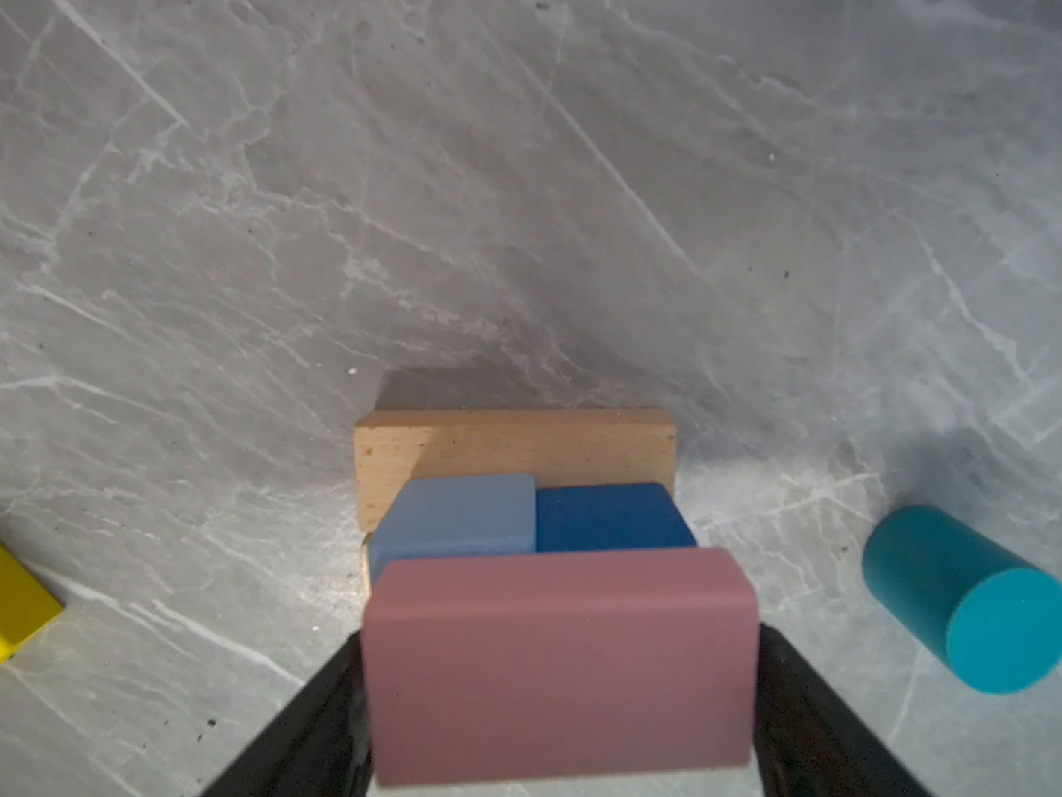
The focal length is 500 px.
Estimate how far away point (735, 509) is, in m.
0.14
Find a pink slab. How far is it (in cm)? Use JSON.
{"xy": [569, 662], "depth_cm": 7.5}
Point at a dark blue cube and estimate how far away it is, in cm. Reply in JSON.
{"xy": [619, 516], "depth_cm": 10.5}
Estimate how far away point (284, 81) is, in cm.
11.5
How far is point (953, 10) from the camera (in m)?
0.12
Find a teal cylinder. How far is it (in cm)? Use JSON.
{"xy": [978, 603], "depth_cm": 11.1}
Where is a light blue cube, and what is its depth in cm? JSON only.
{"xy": [450, 516], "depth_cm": 9.9}
